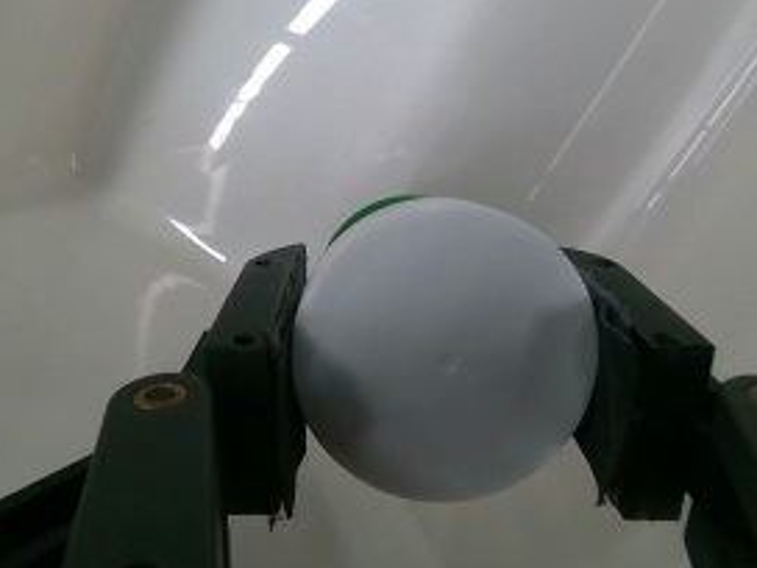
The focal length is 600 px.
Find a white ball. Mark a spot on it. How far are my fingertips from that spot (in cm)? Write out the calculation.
Where the fingertips would meet: pixel (422, 321), depth: about 11.2 cm
White ball: pixel (443, 352), depth: about 8.7 cm
Ahead = object depth - fingertip depth = 8.7 - 11.2 = -2.5 cm
Right of the fingertips: about 0.1 cm
Down from the fingertips: about 0.3 cm
Total distance = sqrt(ahead^2 + right^2 + down^2) = sqrt((-2.5)^2 + 0.1^2 + 0.3^2) = 2.5 cm
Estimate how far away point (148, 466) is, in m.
0.060
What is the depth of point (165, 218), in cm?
17.6
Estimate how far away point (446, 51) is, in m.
0.159
